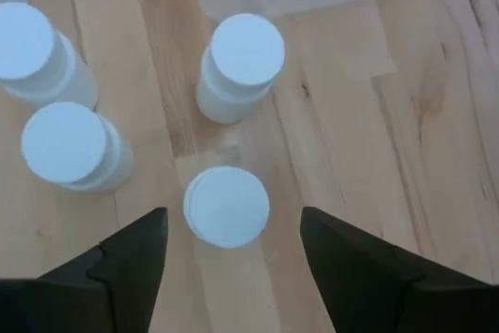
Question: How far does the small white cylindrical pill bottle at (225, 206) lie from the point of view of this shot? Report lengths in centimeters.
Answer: ~13.3 cm.

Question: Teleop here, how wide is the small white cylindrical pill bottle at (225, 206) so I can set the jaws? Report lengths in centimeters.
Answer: ~3.8 cm.

